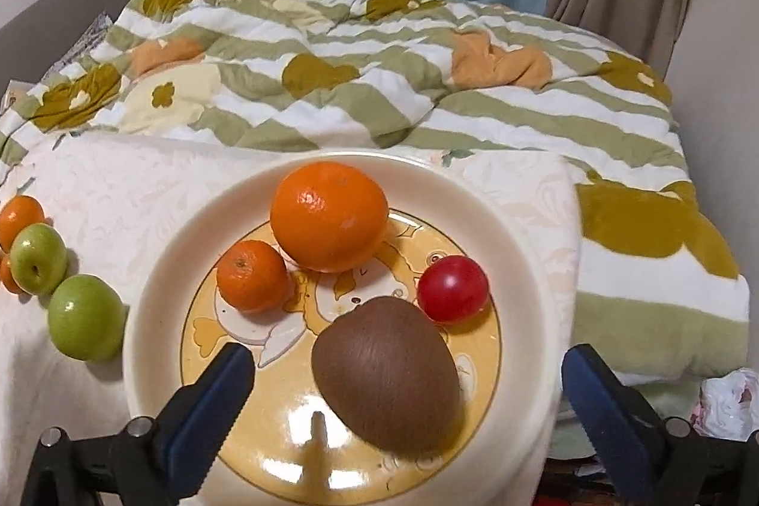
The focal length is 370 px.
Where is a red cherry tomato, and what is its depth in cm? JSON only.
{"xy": [453, 288], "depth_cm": 15.8}
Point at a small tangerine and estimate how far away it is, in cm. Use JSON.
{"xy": [252, 276], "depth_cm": 15.7}
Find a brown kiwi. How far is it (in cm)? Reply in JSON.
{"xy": [385, 373], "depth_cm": 12.1}
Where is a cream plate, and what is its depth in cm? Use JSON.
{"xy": [524, 255], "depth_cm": 16.2}
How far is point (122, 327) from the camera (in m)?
0.16
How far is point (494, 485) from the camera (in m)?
0.10
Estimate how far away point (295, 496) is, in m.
0.12
